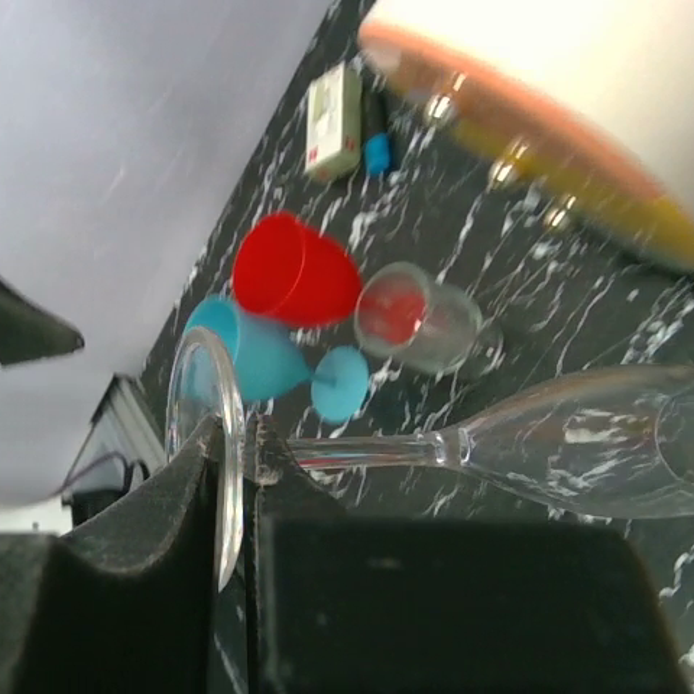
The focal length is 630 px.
**Question:** How long is the red cup at (269, 281), as best you can tell? Roughly is fine.
**Answer:** ~11 centimeters.

**Question:** How wide should I open the fingers to get around the red cup at (269, 281)? Roughly is fine.
**Answer:** ~7 centimeters.

**Question:** please estimate depth for the red cup at (269, 281)
Roughly is fine.
**Answer:** ~53 centimeters.

